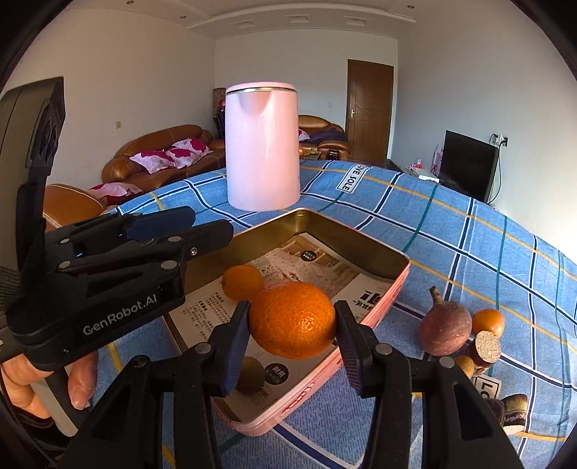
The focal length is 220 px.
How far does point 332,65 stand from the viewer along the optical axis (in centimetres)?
299.1

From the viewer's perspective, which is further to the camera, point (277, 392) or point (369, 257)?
point (369, 257)

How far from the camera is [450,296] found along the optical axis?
20.2cm

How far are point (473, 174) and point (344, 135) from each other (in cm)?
248.4

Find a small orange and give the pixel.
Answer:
(242, 282)

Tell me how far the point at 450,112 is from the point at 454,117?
120 mm

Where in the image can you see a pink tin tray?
(375,318)

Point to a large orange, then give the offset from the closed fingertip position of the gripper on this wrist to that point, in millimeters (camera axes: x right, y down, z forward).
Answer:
(293, 319), offset (0, -5, -35)

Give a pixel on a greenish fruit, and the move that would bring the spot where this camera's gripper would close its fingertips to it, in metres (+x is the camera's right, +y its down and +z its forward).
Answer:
(251, 375), offset (-0.030, 0.055, 0.009)

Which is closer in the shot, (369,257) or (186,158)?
(369,257)

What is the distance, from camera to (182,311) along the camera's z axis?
0.618 ft

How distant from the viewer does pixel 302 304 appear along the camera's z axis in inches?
3.81

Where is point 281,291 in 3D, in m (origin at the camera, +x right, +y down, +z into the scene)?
(-0.004, 0.020, 0.103)

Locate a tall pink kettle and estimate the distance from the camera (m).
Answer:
[262, 148], 0.315 m

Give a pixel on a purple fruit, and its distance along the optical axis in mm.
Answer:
(445,327), 131 mm

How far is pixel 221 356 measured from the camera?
2.79 inches

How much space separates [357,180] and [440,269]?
0.760 ft

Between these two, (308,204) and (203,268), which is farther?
(308,204)

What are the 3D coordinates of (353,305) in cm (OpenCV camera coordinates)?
(5.8, 5.4, 19.8)

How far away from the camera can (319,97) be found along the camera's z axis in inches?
134.24

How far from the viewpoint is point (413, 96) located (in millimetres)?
2387

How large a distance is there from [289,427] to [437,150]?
100.31 inches

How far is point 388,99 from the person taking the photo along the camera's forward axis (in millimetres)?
3228
